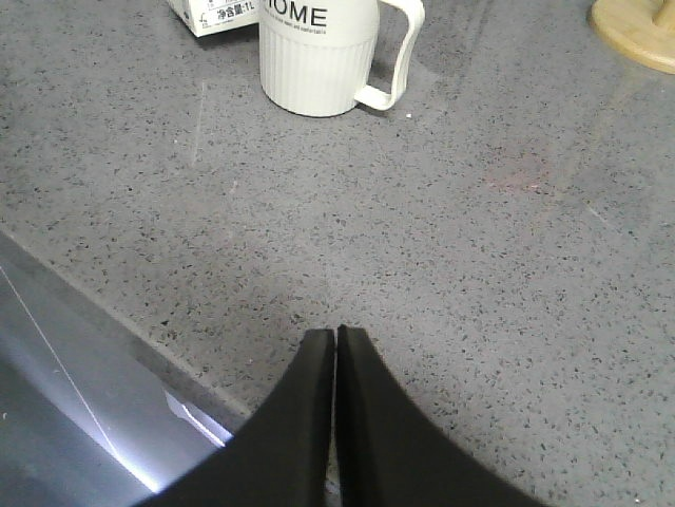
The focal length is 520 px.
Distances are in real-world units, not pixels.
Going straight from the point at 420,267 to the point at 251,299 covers 9.4 centimetres.
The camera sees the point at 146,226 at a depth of 28.3 centimetres.
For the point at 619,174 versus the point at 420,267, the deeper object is the point at 619,174.
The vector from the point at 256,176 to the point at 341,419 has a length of 23.9 centimetres.
